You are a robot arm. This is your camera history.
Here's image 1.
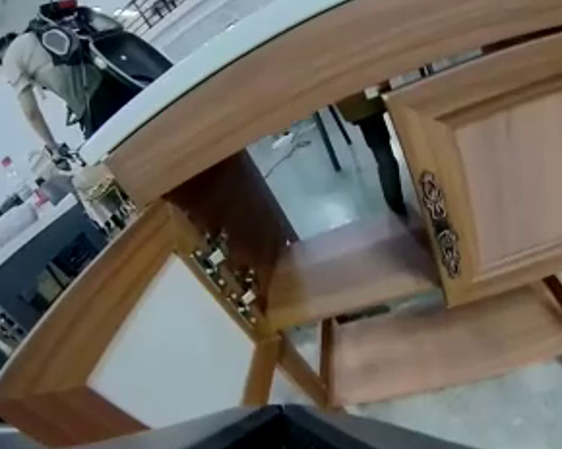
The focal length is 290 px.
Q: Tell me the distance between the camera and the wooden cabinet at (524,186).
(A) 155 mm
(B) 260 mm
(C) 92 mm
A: (B) 260 mm
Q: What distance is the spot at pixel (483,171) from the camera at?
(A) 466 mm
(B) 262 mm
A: (B) 262 mm
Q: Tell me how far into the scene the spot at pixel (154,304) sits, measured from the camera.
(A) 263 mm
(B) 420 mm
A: (A) 263 mm
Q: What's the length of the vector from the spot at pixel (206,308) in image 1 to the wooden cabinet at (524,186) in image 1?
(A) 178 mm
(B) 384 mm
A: (B) 384 mm
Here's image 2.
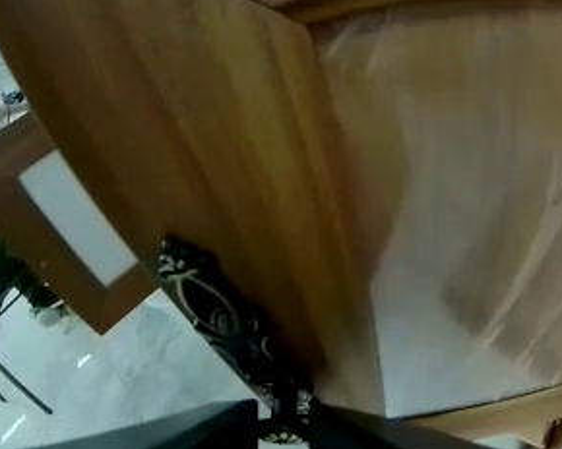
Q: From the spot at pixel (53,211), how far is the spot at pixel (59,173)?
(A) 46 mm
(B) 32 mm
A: (A) 46 mm
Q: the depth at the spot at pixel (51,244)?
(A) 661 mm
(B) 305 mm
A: (B) 305 mm
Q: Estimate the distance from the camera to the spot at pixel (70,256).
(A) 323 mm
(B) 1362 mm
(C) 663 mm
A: (A) 323 mm
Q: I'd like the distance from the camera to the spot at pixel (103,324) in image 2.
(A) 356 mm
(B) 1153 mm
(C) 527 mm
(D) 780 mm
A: (A) 356 mm
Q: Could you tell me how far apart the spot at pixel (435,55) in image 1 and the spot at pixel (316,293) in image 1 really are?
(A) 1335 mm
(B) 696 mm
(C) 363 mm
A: (C) 363 mm
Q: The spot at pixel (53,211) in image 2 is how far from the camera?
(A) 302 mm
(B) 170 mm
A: (A) 302 mm
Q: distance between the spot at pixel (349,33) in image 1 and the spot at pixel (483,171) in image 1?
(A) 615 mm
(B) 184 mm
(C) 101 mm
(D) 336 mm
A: (B) 184 mm
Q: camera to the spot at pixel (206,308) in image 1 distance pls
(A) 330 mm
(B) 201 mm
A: (A) 330 mm
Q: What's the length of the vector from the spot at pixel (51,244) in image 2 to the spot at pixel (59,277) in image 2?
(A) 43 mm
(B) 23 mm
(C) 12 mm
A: (A) 43 mm
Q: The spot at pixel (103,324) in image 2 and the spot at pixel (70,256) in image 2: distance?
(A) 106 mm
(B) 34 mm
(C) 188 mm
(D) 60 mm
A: (A) 106 mm
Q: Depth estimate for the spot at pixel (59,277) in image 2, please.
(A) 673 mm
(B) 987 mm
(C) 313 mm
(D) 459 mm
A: (C) 313 mm
